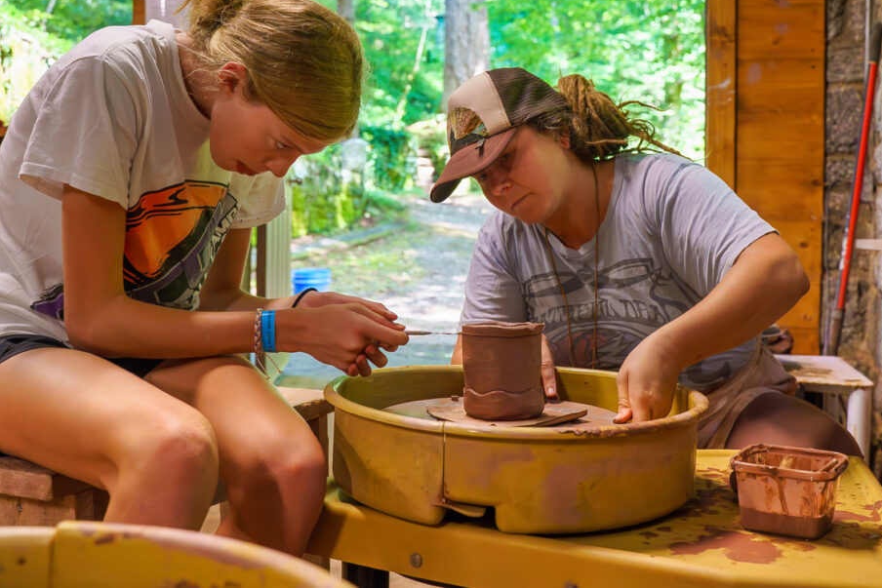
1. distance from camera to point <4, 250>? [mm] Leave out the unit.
1630
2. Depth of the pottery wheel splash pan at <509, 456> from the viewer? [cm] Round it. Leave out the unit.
133
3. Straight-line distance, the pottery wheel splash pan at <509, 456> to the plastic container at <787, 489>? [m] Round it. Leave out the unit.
0.33
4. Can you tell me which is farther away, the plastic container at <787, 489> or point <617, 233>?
point <617, 233>
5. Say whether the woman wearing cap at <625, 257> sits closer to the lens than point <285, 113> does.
no
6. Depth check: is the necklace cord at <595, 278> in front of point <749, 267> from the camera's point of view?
no
